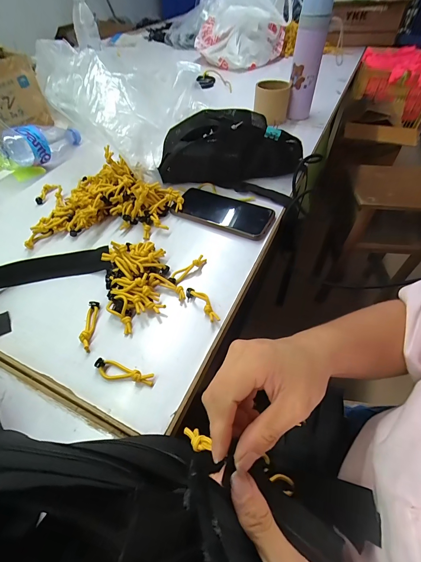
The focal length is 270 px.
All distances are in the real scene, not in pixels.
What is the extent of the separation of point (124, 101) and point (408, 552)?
0.624 meters

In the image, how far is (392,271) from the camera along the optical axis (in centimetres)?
122.7

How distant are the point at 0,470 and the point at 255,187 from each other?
18.90 inches

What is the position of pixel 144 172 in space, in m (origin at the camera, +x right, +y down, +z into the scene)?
(-0.121, -0.196, 0.496)

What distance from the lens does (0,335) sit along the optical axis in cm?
31.5

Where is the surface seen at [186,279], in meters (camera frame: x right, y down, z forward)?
(-0.032, -0.002, 0.367)

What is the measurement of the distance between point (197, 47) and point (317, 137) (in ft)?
2.368

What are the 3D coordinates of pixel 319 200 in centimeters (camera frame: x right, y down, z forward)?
(39.8, -29.5, 99.4)

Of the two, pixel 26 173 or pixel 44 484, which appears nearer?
pixel 44 484

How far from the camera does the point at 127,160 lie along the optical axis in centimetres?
44.6

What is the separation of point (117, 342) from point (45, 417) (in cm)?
9.3

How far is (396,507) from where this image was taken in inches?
7.26

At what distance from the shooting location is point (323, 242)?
3.708 ft

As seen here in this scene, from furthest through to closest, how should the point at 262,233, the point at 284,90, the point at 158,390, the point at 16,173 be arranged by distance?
the point at 284,90
the point at 16,173
the point at 262,233
the point at 158,390

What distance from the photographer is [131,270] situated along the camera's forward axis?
34.3 cm

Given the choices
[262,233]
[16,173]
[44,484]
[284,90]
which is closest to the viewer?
[44,484]

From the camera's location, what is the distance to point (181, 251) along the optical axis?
41.8 cm

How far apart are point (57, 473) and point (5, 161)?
0.573m

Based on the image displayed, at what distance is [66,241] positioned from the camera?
42.2cm

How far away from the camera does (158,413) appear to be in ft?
0.847

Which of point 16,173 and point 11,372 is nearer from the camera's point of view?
point 11,372

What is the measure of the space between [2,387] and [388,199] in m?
1.068

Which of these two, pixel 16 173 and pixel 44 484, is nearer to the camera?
pixel 44 484
